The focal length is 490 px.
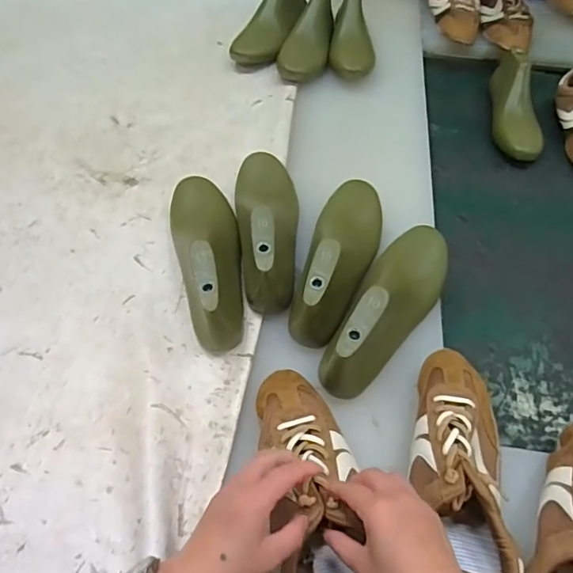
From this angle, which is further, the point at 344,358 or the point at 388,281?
the point at 388,281

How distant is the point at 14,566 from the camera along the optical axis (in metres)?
0.449

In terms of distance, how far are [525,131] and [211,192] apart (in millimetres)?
573

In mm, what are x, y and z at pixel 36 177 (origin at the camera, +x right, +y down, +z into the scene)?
(-397, -173, 779)

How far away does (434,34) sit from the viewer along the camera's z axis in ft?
3.381

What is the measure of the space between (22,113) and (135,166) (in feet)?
0.853

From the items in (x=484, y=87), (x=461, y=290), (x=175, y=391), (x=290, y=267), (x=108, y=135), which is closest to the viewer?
(x=175, y=391)

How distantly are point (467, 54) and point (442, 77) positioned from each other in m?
0.064

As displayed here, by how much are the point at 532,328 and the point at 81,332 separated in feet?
1.942

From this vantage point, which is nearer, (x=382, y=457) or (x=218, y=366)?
(x=382, y=457)

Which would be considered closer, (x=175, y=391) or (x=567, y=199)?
(x=175, y=391)

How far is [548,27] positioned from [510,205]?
0.475 m

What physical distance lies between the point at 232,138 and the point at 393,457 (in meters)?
0.554

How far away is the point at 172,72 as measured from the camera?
0.923 m

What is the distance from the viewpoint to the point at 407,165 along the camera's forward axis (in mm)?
771

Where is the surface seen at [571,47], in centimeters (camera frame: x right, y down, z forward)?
(59.4, -50.0, 102.2)

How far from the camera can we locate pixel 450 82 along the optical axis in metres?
1.051

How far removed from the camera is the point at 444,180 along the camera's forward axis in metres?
0.834

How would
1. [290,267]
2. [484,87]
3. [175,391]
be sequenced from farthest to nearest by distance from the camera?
[484,87] > [290,267] > [175,391]

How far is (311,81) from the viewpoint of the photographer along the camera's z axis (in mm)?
904

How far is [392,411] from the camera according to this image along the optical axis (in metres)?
0.543

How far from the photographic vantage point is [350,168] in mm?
759

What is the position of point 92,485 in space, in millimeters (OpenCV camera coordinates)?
(-195, 200, 493)
